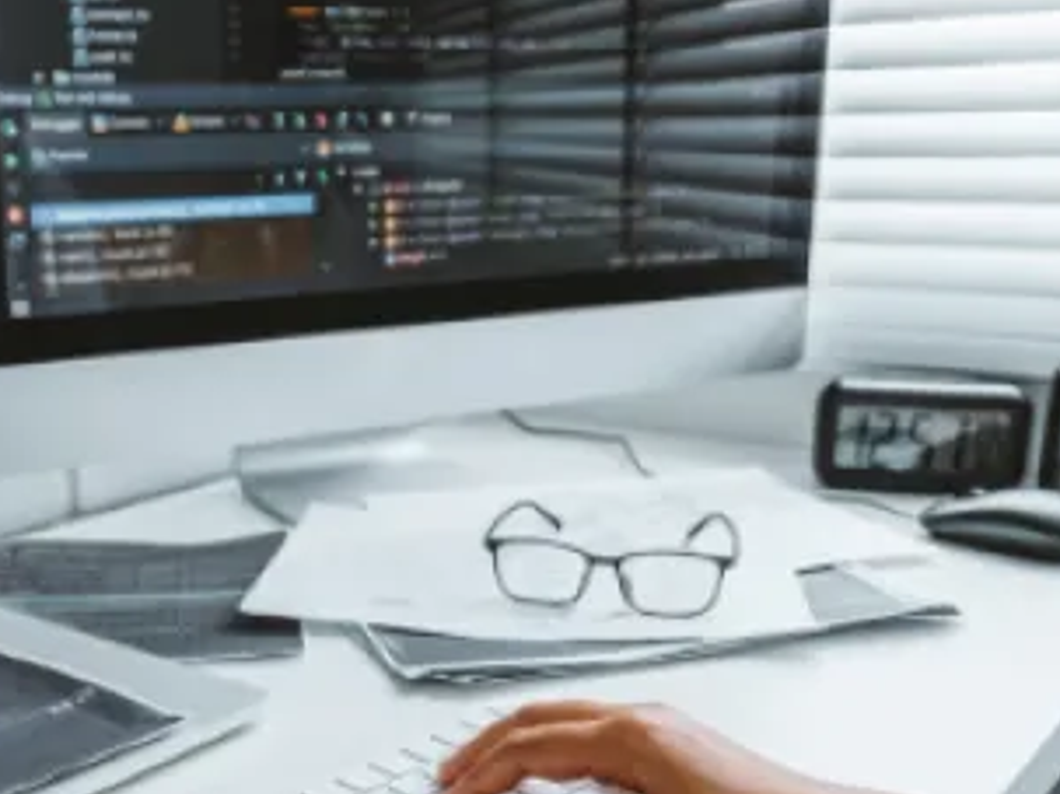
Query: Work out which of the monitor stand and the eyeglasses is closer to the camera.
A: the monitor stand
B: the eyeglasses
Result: B
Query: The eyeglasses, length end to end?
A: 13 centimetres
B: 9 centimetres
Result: A
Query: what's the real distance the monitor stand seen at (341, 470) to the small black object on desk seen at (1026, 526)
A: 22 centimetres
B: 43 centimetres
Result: B
